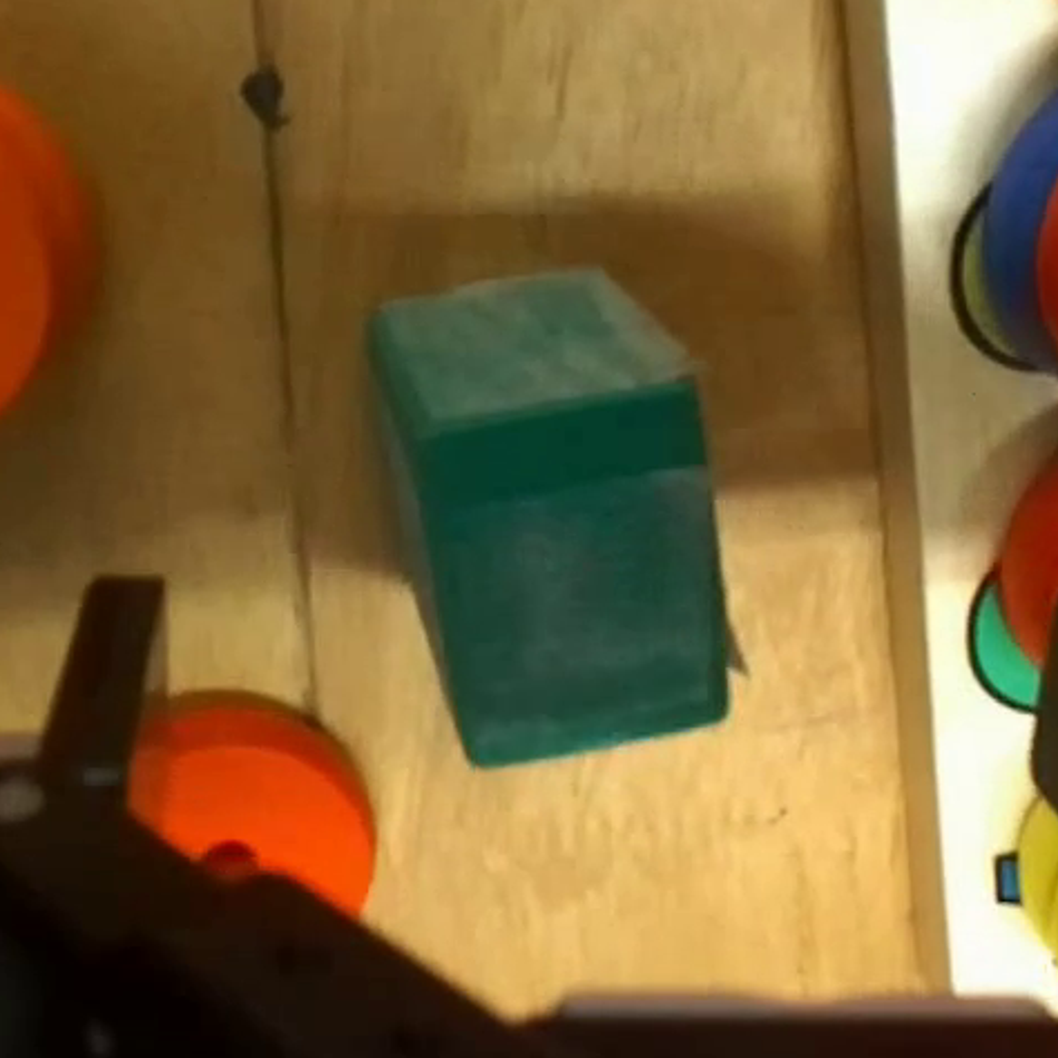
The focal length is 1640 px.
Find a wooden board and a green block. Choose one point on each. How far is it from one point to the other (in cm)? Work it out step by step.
Wooden board: pixel (967, 34), depth ≈ 17.1 cm
Green block: pixel (539, 414), depth ≈ 15.2 cm
Difference in the image plane ≈ 6.2 cm
Depth difference = 17.1 - 15.2 = 1.9 cm
Total distance = √(difference in the image plane² + depth difference²) = √(6.2² + 1.9²) = 6.5 cm
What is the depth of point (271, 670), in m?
0.20
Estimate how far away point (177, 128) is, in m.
0.18
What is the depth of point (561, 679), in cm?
15.9
